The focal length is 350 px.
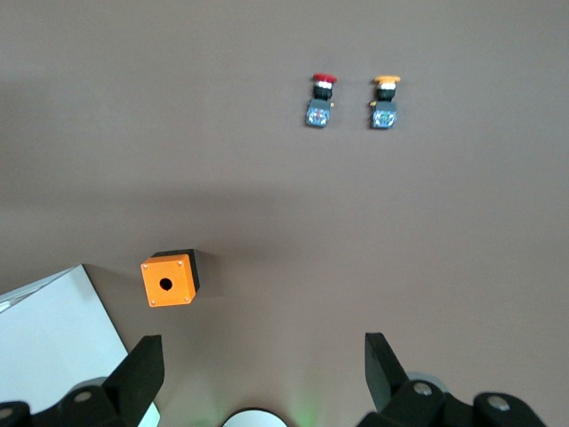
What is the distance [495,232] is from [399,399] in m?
0.602

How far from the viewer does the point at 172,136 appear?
578 millimetres

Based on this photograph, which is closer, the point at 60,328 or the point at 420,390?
the point at 420,390

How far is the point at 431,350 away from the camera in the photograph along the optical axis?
653mm

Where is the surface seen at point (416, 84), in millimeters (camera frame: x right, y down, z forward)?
(209, -211, 551)

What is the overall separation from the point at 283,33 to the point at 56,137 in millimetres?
419

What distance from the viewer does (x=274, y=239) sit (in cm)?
61.3

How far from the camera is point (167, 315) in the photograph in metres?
0.649

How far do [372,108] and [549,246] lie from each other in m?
0.401

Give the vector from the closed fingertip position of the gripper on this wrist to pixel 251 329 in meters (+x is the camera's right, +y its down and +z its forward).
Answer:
(-0.056, 0.158, 0.489)

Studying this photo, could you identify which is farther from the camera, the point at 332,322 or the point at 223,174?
the point at 332,322

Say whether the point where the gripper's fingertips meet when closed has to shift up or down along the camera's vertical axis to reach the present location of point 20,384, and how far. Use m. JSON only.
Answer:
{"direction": "down", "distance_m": 0.156}

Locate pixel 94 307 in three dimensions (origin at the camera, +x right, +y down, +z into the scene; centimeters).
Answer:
(-34.7, 16.7, 61.8)

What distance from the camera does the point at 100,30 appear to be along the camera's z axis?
54.4cm

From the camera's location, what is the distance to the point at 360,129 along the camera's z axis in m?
0.569

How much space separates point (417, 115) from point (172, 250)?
1.579ft

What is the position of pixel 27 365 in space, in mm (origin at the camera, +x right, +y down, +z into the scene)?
(-343, 199, 451)

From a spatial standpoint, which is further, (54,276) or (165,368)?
(165,368)

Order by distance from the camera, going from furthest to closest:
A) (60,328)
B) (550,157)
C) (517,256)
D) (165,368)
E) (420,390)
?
(165,368)
(517,256)
(550,157)
(60,328)
(420,390)

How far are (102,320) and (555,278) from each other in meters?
0.828

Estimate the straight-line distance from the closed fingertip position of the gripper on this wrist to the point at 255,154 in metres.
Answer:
0.450

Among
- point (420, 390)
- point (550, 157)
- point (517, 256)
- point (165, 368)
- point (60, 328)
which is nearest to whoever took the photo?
point (420, 390)

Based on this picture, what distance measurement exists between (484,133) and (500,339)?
386 millimetres

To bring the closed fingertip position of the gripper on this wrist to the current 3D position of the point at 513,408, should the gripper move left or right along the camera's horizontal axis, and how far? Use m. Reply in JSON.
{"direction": "right", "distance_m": 0.072}

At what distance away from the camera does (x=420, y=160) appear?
57.7 centimetres

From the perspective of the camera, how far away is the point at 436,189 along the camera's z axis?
587 millimetres

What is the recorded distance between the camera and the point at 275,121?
56.9 centimetres
